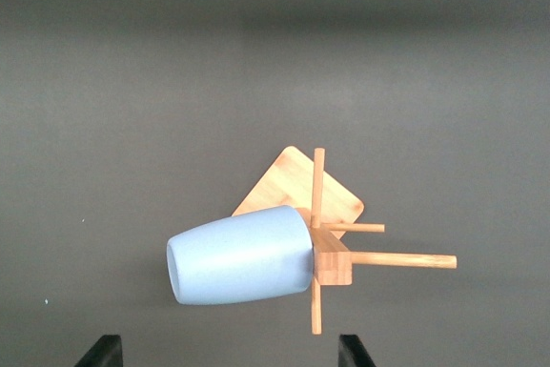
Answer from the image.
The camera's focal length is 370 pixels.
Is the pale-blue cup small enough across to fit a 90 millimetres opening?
yep

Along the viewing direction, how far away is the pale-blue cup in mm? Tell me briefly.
Relative to the camera, the pale-blue cup sits at a depth of 287 millimetres.

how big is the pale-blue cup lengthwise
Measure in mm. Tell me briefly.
The longest side of the pale-blue cup is approximately 115 millimetres.

